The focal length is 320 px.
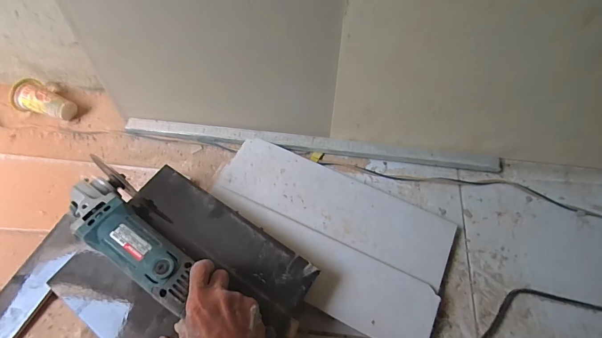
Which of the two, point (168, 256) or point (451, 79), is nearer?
point (168, 256)

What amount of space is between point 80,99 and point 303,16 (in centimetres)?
54.9

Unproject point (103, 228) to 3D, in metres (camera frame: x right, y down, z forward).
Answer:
(-0.243, 0.073, 0.396)

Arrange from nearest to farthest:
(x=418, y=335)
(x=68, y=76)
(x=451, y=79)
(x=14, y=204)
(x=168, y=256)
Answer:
(x=168, y=256)
(x=418, y=335)
(x=451, y=79)
(x=14, y=204)
(x=68, y=76)

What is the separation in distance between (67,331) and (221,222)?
11.19 inches

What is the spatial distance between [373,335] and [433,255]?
0.157m

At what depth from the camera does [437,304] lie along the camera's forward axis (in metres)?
0.470

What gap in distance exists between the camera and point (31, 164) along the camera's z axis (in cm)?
61.4

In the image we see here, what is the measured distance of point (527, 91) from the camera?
502 mm

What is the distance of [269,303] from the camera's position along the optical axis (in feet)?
1.386

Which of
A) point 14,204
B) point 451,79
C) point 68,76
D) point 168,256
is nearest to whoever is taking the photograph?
point 168,256

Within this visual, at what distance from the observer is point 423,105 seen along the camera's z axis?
54.5 centimetres

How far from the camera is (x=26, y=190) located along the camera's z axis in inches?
23.08

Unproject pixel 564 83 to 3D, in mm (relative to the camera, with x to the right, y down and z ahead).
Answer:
(399, -130, 488)

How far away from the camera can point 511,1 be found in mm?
406

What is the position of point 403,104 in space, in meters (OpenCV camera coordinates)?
(0.174, -0.110, 0.547)

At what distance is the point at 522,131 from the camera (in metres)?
0.559

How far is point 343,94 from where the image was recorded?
0.543 metres

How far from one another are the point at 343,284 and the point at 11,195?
0.611 metres

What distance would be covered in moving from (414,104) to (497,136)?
166 millimetres

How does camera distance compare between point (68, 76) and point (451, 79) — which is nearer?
point (451, 79)

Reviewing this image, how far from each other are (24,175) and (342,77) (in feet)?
2.000

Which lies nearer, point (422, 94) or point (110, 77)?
point (422, 94)
